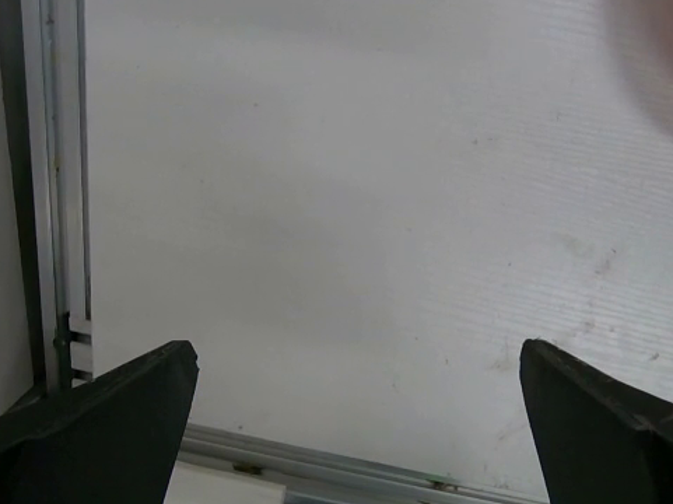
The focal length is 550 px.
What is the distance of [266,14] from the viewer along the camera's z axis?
267 millimetres

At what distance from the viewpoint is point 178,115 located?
0.29 metres

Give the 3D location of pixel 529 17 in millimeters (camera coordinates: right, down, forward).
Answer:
(88, -106, 249)

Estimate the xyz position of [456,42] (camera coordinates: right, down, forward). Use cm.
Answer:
(5.6, -9.7, 25.8)

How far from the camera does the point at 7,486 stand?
0.251 feet

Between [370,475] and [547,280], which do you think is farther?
[370,475]

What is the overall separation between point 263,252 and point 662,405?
240mm

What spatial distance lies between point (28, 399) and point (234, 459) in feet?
0.55

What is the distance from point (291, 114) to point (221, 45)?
4.5 centimetres

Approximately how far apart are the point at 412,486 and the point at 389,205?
190 mm

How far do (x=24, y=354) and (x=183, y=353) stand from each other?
327mm

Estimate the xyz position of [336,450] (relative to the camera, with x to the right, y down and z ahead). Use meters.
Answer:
(0.000, 0.128, 0.347)

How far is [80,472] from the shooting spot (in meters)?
0.09

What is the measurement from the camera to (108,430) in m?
0.10

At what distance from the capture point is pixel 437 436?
33.2 cm

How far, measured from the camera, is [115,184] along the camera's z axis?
1.013 ft

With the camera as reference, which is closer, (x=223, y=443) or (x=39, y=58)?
(x=39, y=58)

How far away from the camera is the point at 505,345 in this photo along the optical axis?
304 mm

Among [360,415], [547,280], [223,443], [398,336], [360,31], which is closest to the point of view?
[360,31]

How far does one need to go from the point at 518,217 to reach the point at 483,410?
121 mm

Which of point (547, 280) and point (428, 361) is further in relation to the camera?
point (428, 361)

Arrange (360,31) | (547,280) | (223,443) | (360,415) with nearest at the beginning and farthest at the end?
(360,31), (547,280), (360,415), (223,443)

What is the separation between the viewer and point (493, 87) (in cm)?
26.1
